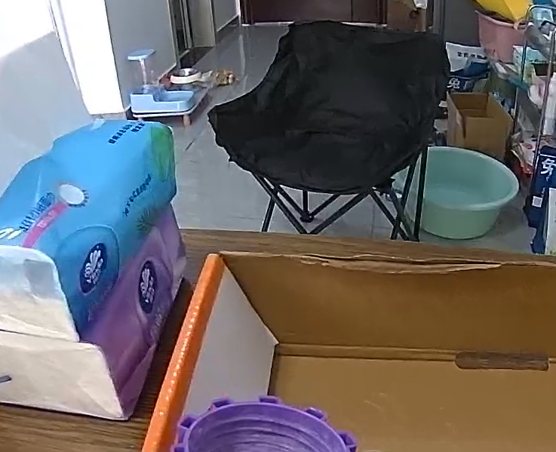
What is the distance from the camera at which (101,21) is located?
7.823ft

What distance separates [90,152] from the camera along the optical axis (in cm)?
27.9

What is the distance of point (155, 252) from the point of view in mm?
322

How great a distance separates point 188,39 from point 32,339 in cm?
353.4

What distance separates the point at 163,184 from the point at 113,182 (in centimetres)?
4.9

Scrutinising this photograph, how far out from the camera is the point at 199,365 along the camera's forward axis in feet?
0.76

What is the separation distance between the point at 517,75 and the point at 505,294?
1.98 meters

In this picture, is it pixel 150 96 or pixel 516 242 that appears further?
pixel 150 96

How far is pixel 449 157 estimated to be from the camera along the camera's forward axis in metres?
1.85

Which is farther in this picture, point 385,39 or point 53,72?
point 385,39

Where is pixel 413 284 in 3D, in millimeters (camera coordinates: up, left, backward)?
(-29, -69, -284)

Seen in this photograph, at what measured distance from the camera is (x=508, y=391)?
0.932 feet

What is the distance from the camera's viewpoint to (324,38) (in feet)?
4.95

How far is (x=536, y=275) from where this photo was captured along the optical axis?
272 millimetres

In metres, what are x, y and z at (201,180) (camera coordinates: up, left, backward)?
(0.176, 0.291, -2.146)

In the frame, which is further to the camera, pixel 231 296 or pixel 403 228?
pixel 403 228

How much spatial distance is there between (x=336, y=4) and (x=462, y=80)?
2202 mm

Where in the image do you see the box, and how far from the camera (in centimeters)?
(498, 308), 28.6 centimeters
